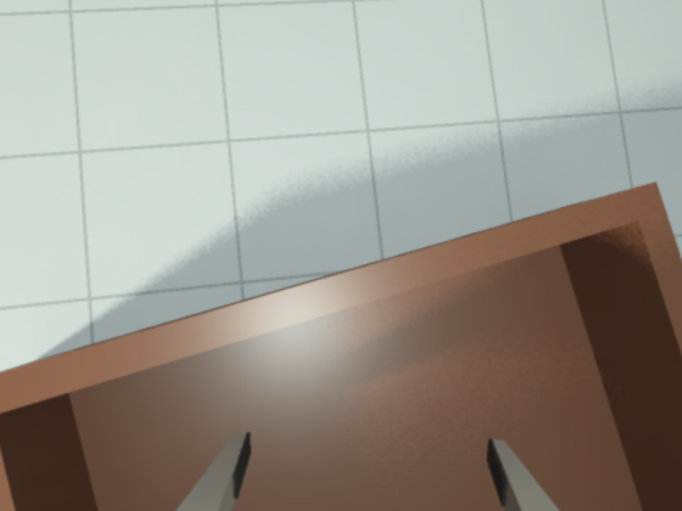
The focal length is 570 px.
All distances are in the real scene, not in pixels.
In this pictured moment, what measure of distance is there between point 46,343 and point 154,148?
0.060 m

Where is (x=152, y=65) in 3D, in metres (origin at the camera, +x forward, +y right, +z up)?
(0.161, -0.054, 0.055)

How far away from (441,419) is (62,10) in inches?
6.25

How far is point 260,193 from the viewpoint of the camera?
0.535 feet

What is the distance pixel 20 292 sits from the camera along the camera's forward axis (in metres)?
0.155

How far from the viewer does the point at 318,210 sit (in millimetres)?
165

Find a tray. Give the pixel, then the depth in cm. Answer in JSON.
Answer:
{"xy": [391, 409], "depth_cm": 16.1}

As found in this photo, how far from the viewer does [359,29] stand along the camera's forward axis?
0.554ft

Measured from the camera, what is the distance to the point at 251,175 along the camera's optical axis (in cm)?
16.3

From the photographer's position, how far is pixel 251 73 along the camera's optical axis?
0.164 meters

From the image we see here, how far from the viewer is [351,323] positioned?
161 mm

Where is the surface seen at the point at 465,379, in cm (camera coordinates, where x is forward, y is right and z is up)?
(16.4, 3.6, -3.5)

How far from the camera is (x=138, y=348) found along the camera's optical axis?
0.117 meters

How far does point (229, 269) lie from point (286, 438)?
49 mm
